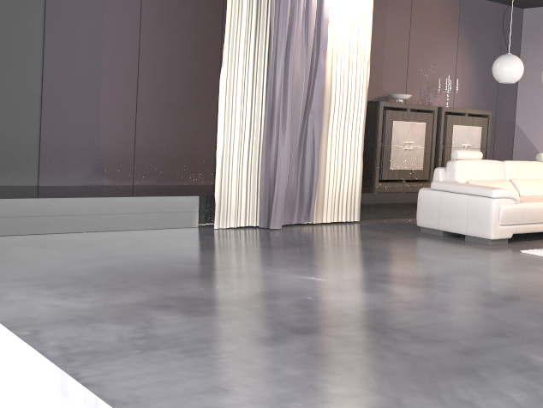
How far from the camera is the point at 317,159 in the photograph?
24.9 feet

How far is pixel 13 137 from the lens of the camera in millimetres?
7078

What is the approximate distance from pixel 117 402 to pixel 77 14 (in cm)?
539

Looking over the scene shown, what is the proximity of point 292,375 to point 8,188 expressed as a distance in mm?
4605

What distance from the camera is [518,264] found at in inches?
241

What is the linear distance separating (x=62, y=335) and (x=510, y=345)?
2137 mm

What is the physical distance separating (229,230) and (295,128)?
1203 mm

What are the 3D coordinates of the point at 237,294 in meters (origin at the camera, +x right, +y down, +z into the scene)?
(-0.20, 0.53, 4.50)

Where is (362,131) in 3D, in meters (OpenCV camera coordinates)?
(0.99, -0.78, 8.17)

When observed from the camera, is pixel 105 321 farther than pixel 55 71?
No

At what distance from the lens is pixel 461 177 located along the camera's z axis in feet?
25.3

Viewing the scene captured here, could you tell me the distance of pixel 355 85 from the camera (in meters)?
8.05

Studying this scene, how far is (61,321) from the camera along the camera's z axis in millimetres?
3706

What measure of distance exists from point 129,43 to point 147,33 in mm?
237

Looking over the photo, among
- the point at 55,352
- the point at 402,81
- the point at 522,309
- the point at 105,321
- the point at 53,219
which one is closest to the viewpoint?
the point at 55,352

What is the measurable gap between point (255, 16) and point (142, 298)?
147 inches

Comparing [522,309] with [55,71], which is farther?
[55,71]

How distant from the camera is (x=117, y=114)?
7.66 metres

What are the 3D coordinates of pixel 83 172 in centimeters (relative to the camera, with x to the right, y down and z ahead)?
(-186, -31, 752)

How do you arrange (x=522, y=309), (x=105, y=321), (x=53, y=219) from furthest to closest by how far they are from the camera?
(x=53, y=219) → (x=522, y=309) → (x=105, y=321)

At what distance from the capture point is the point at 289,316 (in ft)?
13.3

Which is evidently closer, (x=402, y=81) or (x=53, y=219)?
(x=53, y=219)

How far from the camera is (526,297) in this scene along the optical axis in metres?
4.87
